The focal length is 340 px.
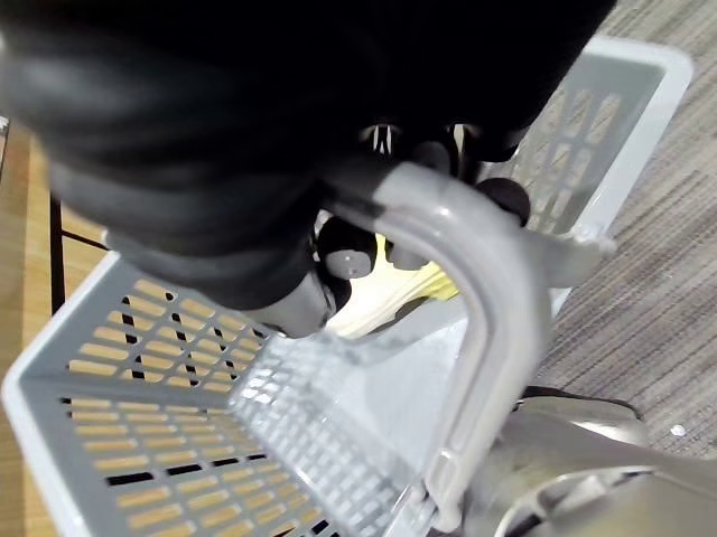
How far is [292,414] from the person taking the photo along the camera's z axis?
34.9 cm

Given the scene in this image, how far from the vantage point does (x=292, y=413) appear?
34.9cm

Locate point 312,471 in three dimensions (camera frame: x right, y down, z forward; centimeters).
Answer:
(-3.8, 19.0, 33.4)

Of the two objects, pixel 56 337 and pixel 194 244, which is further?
pixel 56 337

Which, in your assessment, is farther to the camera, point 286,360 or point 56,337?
point 286,360

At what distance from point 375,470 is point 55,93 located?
34.9 centimetres

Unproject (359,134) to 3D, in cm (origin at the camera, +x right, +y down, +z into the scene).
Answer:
(0.2, -2.6, 6.1)

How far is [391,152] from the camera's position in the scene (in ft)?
0.29

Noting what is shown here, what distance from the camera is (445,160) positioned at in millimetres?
93

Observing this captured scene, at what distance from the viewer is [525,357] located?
6.7 cm

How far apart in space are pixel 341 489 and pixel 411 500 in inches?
6.67

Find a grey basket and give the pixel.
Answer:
[146,482]

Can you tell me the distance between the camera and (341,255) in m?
0.10

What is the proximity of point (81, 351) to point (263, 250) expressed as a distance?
28.1 cm

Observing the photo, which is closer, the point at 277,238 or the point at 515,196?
the point at 277,238

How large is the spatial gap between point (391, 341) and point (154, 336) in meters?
0.23

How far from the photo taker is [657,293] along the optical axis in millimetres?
476

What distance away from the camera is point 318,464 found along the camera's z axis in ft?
1.10
